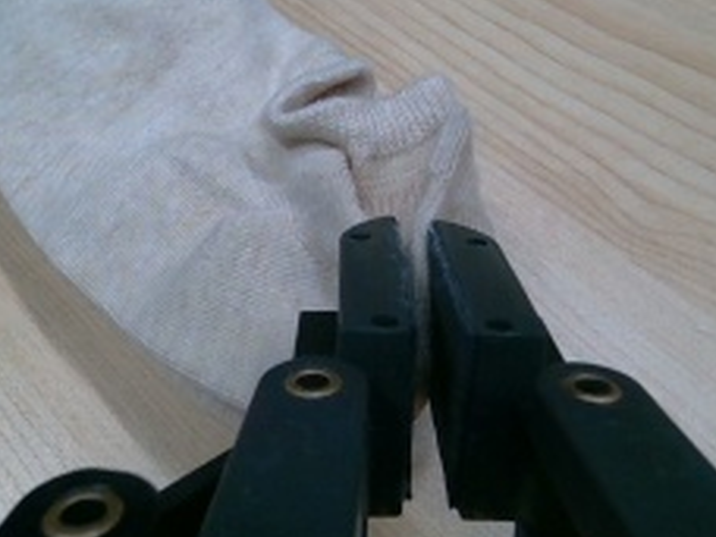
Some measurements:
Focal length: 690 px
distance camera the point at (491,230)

about 155 mm

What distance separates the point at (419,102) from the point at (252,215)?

about 36 mm

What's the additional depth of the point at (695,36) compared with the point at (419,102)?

about 80 mm

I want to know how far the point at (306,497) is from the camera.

about 57 mm

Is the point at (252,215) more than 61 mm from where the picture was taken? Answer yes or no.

yes

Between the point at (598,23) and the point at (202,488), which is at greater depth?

the point at (598,23)

